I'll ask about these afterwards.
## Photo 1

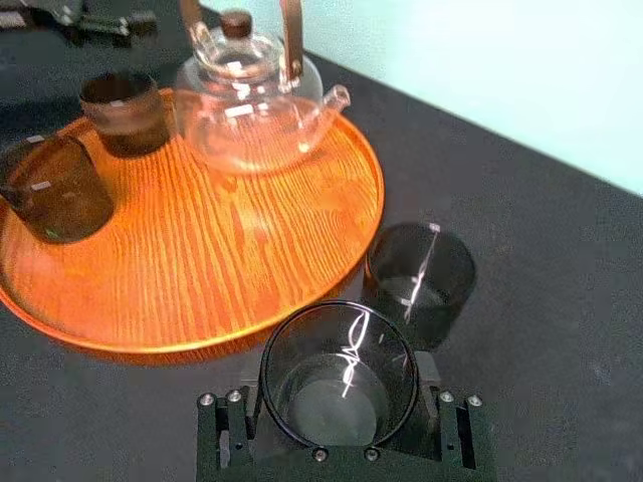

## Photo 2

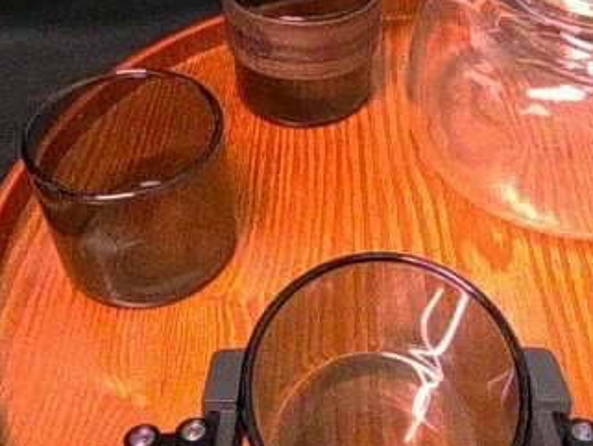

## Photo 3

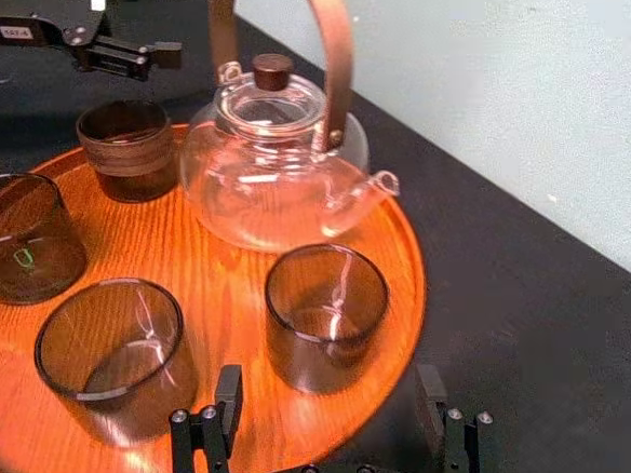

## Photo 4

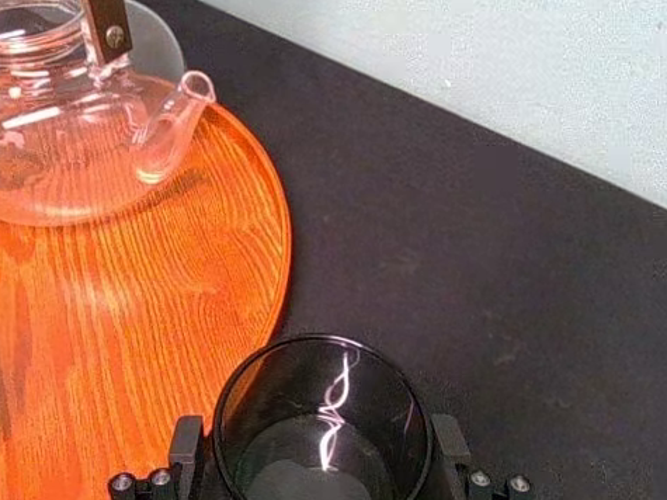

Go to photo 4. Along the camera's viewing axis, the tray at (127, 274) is 10.5 inches out.
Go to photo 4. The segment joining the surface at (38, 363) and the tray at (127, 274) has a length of 2.3 inches.
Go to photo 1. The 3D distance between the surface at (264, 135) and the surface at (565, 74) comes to 10.9 inches.
